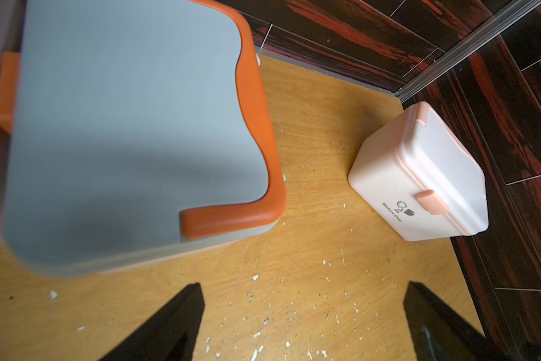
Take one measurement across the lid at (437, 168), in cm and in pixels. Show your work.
Actual size ≈ 21.2 cm
Edges: (404, 128), (486, 228)
Size in pixels = √((486 - 404)² + (228 - 128)²) = 129 px
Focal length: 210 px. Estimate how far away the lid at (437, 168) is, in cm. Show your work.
Depth = focal length · actual size / size in pixels = 210 · 21.2 / 129 = 34.5 cm
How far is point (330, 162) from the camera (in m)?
0.439
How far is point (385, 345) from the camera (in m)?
0.362
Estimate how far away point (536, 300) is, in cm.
47.8
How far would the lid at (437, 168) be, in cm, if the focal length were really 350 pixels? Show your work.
Depth = focal length · actual size / size in pixels = 350 · 21.2 / 129 = 57.5 cm
